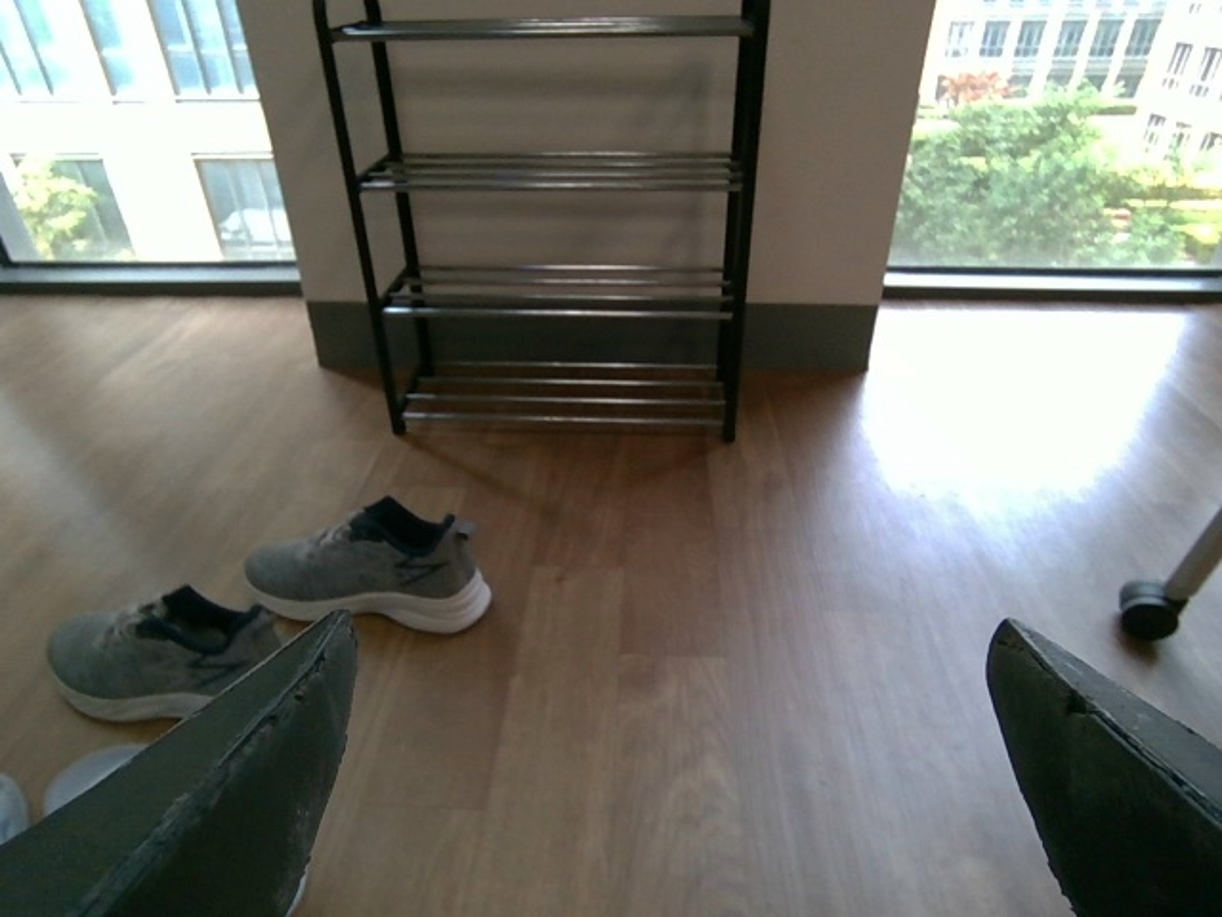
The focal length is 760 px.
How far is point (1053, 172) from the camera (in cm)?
153.9
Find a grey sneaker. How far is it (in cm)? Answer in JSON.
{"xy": [405, 568], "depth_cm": 72.4}
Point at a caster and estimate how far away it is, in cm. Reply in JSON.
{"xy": [1148, 612], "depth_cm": 77.2}
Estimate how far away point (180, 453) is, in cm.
107.4
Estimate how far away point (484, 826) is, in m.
0.61
